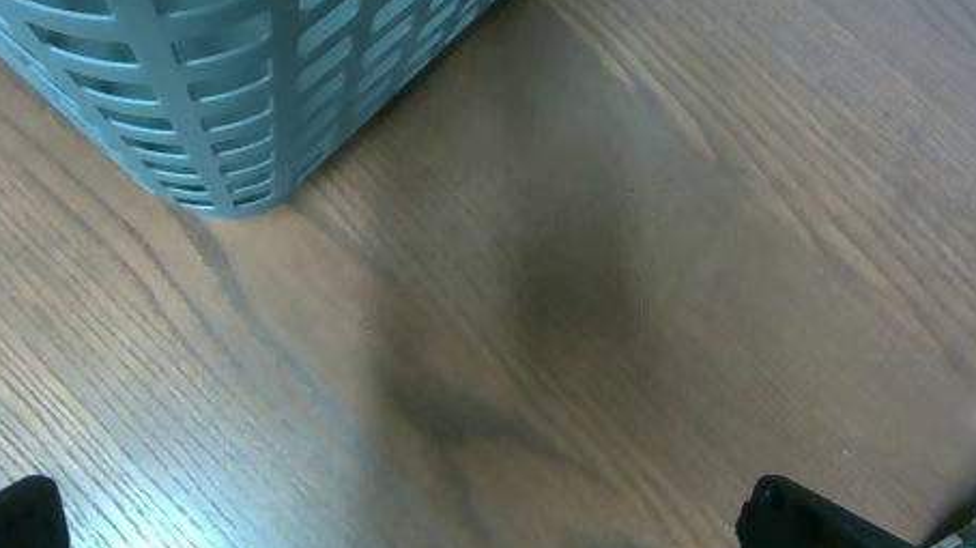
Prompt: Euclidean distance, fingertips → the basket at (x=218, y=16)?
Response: 12.9cm

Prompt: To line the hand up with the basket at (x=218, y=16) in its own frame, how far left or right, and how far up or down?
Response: left: 4.3cm, up: 5.4cm

